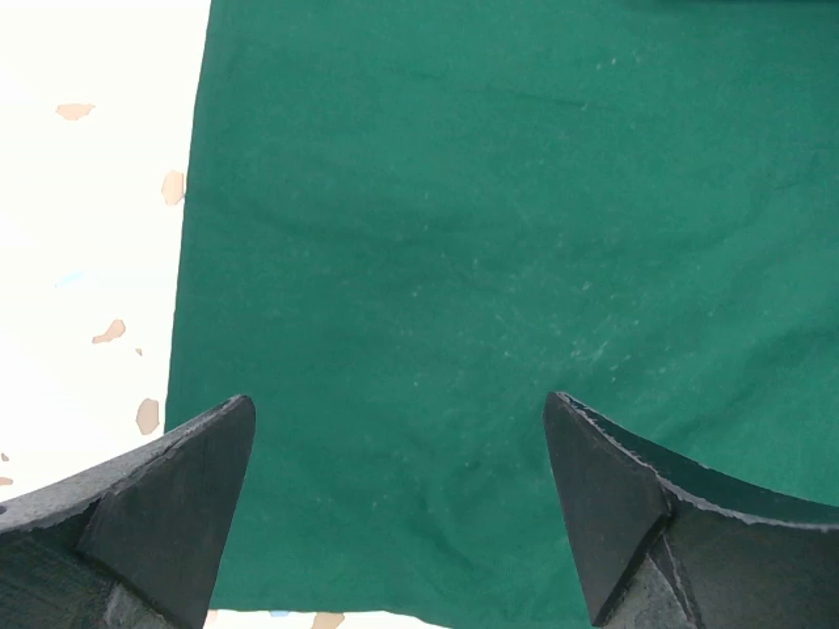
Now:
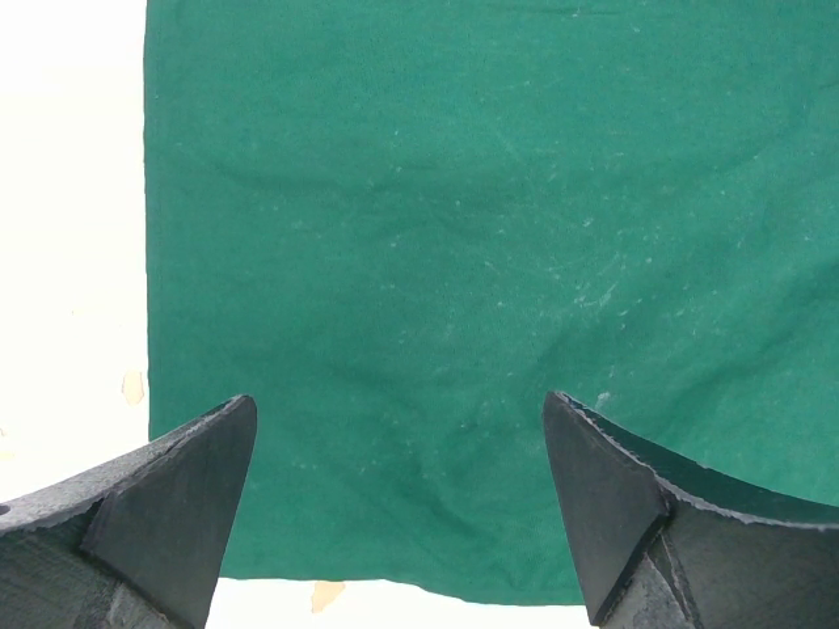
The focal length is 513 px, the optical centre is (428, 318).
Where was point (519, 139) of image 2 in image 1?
[532, 210]
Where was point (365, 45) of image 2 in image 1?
[401, 115]
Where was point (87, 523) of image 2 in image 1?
on the gripper
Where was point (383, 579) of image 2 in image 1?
[383, 611]
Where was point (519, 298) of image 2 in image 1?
[524, 349]
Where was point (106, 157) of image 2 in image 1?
[146, 193]
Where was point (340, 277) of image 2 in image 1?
[363, 321]
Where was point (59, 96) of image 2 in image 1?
[106, 133]
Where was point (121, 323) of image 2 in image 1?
[144, 352]
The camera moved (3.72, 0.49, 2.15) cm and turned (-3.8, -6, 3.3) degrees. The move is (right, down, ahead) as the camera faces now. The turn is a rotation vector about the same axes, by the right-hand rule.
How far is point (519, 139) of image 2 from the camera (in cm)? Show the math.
In image 1: (532, 210)
Lens distortion: small
With the camera's turn undone = (532, 210) rotated by (3.8, 6, -3.3) degrees = (584, 163)
Shift in x = 584 - 519 = 65 px
Pixels from centre = 584 - 428 = 156 px
Depth = (focal length × move right - pixels from centre × move ahead) / shift = (513 × 3.72 - 156 × 2.15) / 65 = (1908.36 - 335.4) / 65 = 1572.96 / 65 = 24.2 cm
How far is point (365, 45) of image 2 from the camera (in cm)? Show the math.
In image 1: (401, 115)
Lens distortion: small
With the camera's turn undone = (401, 115) rotated by (3.8, 6, -3.3) degrees = (442, 75)
Shift in x = 442 - 365 = 77 px
Pixels from centre = 442 - 428 = 14 px
Depth = (focal length × move right - pixels from centre × move ahead) / shift = (513 × 3.72 - 14 × 2.15) / 77 = (1908.36 - 30.1) / 77 = 1878.26 / 77 = 24.4 cm
